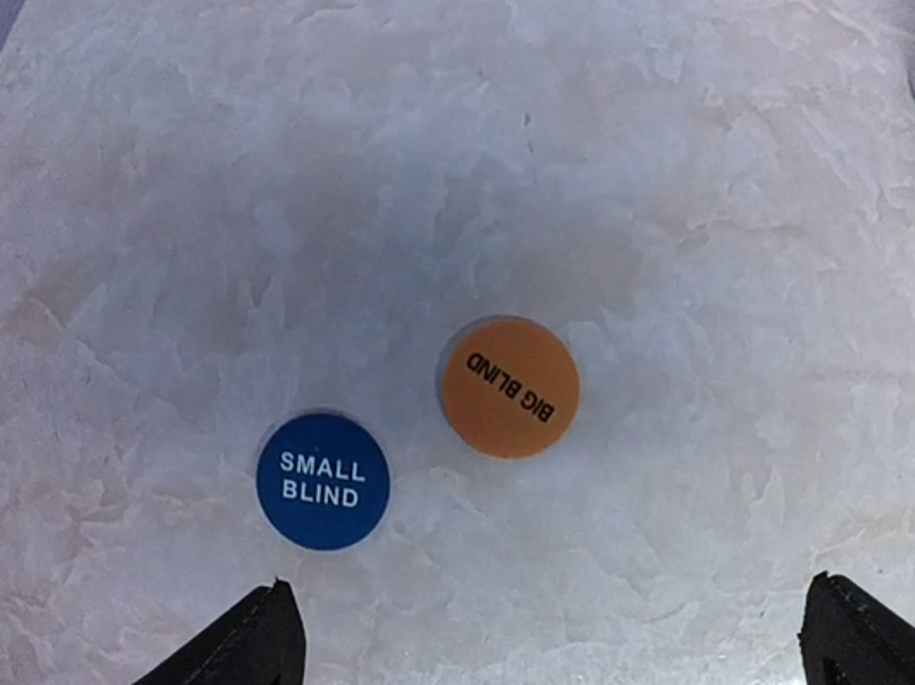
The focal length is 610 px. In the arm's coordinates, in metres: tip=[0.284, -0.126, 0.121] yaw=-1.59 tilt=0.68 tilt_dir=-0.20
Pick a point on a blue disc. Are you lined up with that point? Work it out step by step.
Blue disc: pixel (323, 477)
Where the gripper would land, going straight down: (500, 537)
Error right in the image ≈ -0.062 m
Error up in the image ≈ 0.021 m
Image right, in the arm's axes = (cos(yaw), sin(yaw)) = (cos(-1.59), sin(-1.59)) = (-0.019, -1.000)
Image up, in the arm's axes = (-sin(yaw), cos(yaw)) = (1.000, -0.019)
Move = error right · image right + error up · image up = -0.062 · (-0.019, -1.000) + 0.021 · (1.000, -0.019) = (0.022, 0.062) m
Target = tip + move = (0.284, -0.126) + (0.022, 0.062) = (0.306, -0.064) m
Length of the move = √(0.022² + 0.062²) = 0.066 m
Lined up (within 0.02 m)? 0.066 ≥ 0.02, so no
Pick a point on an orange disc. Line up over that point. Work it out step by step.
Orange disc: pixel (511, 373)
Where the gripper would land, going straight down: (500, 537)
Error right in the image ≈ 0.004 m
Error up in the image ≈ 0.058 m
Image right, in the arm's axes = (cos(yaw), sin(yaw)) = (cos(-1.59), sin(-1.59)) = (-0.019, -1.000)
Image up, in the arm's axes = (-sin(yaw), cos(yaw)) = (1.000, -0.019)
Move = error right · image right + error up · image up = 0.004 · (-0.019, -1.000) + 0.058 · (1.000, -0.019) = (0.058, -0.005) m
Target = tip + move = (0.284, -0.126) + (0.058, -0.005) = (0.342, -0.131) m
Length of the move = √(0.058² + (-0.005)²) = 0.058 m
Lined up before moving (within 0.02 m)? 0.058 ≥ 0.02, so no
